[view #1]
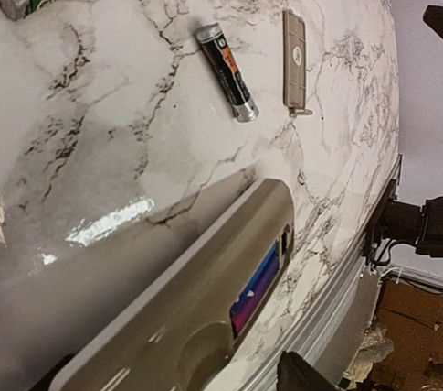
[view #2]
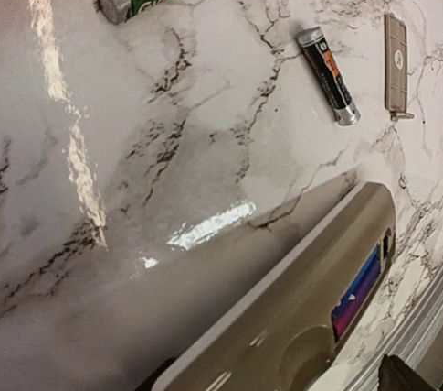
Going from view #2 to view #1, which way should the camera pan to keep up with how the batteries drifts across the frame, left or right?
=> Left
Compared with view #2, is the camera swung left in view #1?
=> No
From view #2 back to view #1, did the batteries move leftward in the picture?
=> Yes
